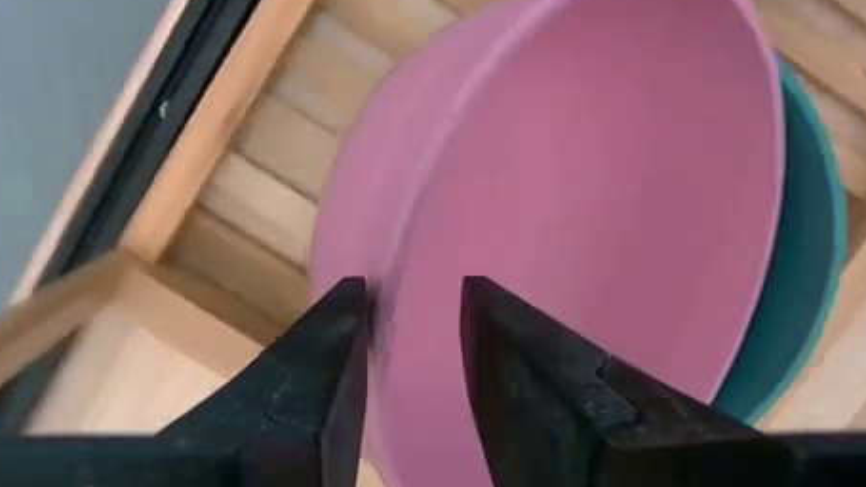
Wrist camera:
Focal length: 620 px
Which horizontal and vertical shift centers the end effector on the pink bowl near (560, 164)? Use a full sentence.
Aligning the claw with the pink bowl near (560, 164) in the gripper frame takes 0.046 metres to the right and 0.001 metres up.

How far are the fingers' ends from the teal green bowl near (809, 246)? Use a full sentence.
The teal green bowl near (809, 246) lies roughly 0.144 metres from the fingertips.

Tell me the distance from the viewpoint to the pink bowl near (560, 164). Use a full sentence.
The pink bowl near (560, 164) lies at roughly 0.186 metres from the camera.

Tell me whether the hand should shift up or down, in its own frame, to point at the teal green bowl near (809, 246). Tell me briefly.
Shift down.

